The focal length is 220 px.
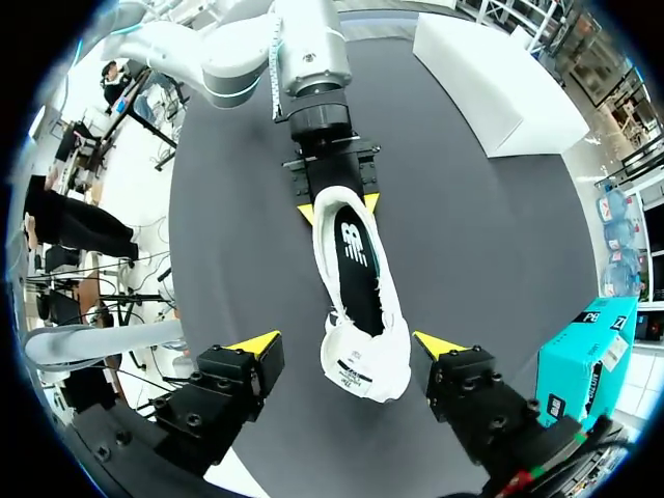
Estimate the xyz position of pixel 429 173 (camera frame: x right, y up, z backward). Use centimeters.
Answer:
(13.7, 13.7, -33.1)

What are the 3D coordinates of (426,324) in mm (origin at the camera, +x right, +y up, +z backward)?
(120, -105, -305)

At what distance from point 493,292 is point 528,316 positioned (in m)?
0.107

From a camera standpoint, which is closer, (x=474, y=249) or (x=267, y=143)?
(x=474, y=249)

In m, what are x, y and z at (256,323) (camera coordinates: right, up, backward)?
(-0.148, -0.111, -0.322)

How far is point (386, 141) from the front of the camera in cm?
34.3

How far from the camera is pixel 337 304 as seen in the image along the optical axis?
9.14 inches

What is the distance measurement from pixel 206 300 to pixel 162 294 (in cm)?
78.9

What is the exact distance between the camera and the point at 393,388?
9.43 inches

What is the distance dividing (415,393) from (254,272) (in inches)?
13.01

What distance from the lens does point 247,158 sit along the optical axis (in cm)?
36.0

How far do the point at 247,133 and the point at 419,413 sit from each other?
626mm

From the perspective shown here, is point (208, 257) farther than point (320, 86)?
Yes

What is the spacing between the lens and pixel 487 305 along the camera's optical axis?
0.983 ft

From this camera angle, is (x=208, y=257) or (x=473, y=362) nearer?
(x=473, y=362)

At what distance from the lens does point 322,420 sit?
295mm

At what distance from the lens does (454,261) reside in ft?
1.025

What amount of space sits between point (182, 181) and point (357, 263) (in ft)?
1.446

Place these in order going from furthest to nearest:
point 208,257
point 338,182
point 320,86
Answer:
point 208,257, point 338,182, point 320,86

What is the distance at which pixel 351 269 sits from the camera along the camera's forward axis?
28.4 cm

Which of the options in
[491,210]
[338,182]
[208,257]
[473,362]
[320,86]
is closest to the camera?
[473,362]

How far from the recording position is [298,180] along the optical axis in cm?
28.0

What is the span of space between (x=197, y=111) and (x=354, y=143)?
1.737 feet
